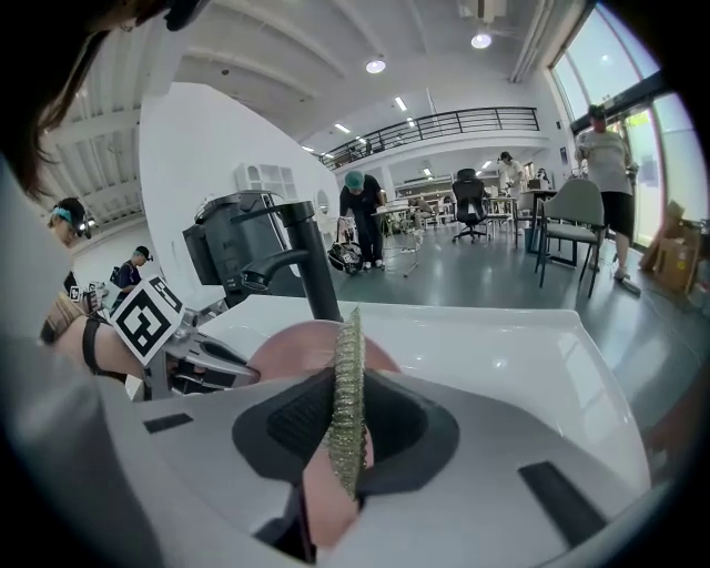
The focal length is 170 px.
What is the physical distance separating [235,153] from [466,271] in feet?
11.20

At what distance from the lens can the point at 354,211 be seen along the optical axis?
1793 mm

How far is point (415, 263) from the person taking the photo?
1924 millimetres

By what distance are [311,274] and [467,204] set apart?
3.00 m

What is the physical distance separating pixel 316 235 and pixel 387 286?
1.37 m

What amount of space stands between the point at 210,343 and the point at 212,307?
634 mm

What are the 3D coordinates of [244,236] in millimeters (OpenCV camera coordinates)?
(-723, -347, 1010)

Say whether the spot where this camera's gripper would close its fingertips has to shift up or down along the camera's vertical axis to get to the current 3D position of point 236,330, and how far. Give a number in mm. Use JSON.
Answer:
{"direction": "down", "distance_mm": 42}

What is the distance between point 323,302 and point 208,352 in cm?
17.2

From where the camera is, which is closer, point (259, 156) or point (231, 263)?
point (231, 263)

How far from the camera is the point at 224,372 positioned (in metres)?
0.16

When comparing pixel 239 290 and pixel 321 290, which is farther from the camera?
pixel 239 290

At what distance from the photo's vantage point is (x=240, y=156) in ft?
6.13

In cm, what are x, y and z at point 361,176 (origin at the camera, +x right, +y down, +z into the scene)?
(10.5, -104.5, 140.7)

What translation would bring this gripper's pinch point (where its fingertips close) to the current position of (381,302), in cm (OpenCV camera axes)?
(24.8, 6.4, 117.1)

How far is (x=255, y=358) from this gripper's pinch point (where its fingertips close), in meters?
0.16

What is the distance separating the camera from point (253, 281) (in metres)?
0.14

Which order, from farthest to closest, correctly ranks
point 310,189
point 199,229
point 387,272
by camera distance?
point 310,189, point 387,272, point 199,229

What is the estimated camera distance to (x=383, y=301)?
1291mm

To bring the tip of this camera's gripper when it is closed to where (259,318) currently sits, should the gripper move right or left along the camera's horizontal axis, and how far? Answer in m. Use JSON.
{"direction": "left", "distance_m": 0.195}

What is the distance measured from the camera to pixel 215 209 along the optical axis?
2.969ft

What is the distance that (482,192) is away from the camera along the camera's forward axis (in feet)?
6.18

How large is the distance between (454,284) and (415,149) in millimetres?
5113

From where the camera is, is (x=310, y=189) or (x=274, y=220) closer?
(x=274, y=220)

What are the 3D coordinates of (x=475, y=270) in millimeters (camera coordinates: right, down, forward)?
(1237, -170, 1417)

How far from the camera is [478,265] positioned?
148.3cm

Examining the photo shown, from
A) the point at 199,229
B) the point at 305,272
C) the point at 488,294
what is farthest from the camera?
the point at 199,229
